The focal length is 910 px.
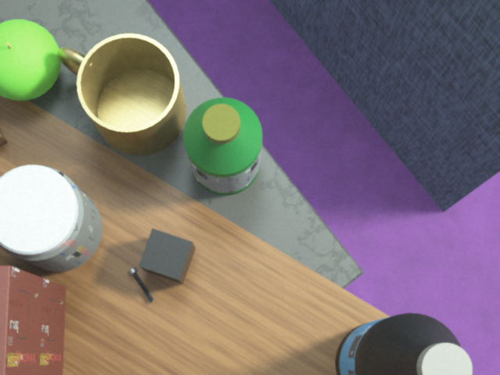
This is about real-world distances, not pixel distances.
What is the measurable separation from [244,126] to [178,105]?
88 millimetres

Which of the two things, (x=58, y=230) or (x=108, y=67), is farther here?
(x=108, y=67)

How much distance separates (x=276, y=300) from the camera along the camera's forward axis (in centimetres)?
84.7

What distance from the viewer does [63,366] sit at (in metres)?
0.836

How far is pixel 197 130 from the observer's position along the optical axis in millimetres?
751

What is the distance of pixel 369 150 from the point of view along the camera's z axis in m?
1.746

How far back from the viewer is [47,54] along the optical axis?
2.726 feet

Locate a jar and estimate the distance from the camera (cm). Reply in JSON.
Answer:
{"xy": [47, 219], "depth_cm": 73.2}

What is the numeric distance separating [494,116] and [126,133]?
621 mm

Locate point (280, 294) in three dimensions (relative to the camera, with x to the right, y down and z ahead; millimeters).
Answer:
(28, 100, 848)

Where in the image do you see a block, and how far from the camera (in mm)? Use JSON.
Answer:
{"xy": [167, 256], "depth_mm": 804}

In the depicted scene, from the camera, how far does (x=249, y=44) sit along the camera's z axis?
1784 mm

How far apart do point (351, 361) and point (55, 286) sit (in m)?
0.270

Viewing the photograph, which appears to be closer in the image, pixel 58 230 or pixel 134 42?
pixel 58 230

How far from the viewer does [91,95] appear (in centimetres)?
83.7

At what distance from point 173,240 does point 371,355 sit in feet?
0.774

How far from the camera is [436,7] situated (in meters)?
1.159

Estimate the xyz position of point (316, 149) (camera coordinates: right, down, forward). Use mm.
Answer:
(127, -73, 1746)

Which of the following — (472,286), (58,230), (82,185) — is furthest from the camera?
(472,286)
